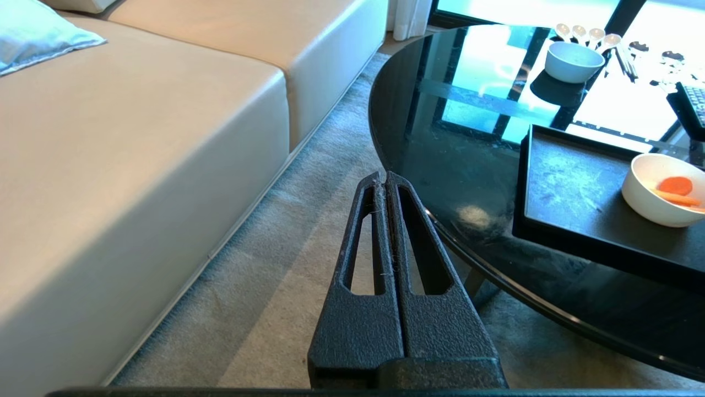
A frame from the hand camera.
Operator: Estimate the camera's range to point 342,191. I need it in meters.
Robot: 1.147
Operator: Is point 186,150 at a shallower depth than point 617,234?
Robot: Nope.
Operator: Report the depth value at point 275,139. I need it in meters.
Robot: 0.914
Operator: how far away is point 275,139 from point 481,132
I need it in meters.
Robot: 0.503
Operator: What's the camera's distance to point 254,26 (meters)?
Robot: 0.951
